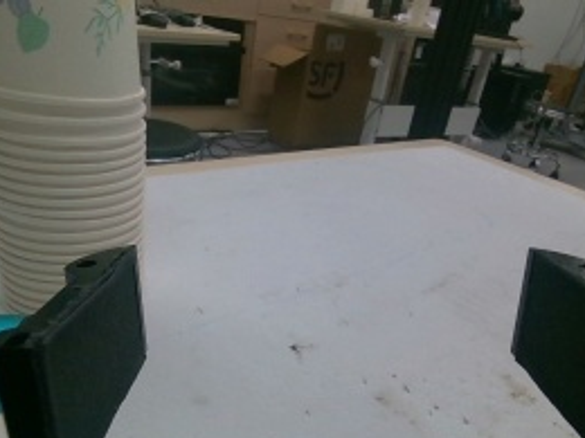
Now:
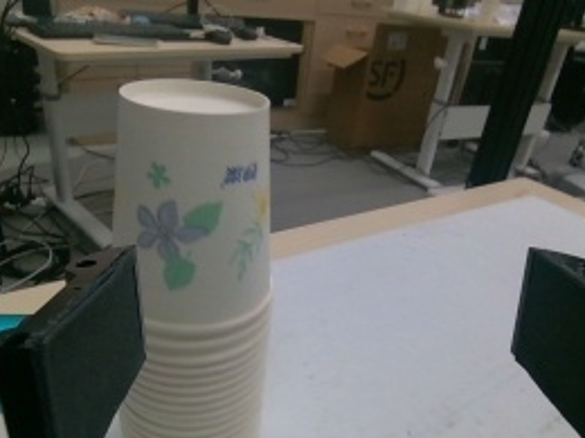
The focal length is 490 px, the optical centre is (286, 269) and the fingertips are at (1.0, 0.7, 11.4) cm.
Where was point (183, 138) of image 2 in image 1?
out of view
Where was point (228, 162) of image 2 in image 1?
out of view
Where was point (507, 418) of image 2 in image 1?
[394, 283]
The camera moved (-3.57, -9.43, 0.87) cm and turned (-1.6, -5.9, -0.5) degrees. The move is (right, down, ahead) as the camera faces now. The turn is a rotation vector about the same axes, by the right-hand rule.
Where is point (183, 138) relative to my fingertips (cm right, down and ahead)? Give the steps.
In image 1: out of view, so can't triangulate
Estimated depth ~ 15.6 cm
Right of the camera = (x - centre x) * depth / focal length = (183 - 286) * 15.6 / 490 = -3.3 cm
Down from the camera = (y - centre y) * depth / focal length = (138 - 269) * 15.6 / 490 = -4.2 cm
From the fingertips = (right, down, depth) - fingertips = (-3.3, -4.2, 15.6) - (1.0, 0.7, 11.4) = (-4.3, -4.9, 4.2) cm
Between the fingers? no
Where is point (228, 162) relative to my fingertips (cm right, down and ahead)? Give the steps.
In image 1: out of view, so can't triangulate
Estimated depth ~ 16.5 cm
Right of the camera = (x - centre x) * depth / focal length = (228 - 286) * 16.5 / 490 = -2.0 cm
Down from the camera = (y - centre y) * depth / focal length = (162 - 269) * 16.5 / 490 = -3.6 cm
From the fingertips = (right, down, depth) - fingertips = (-2.0, -3.6, 16.5) - (1.0, 0.7, 11.4) = (-3.0, -4.3, 5.1) cm
Between the fingers? no
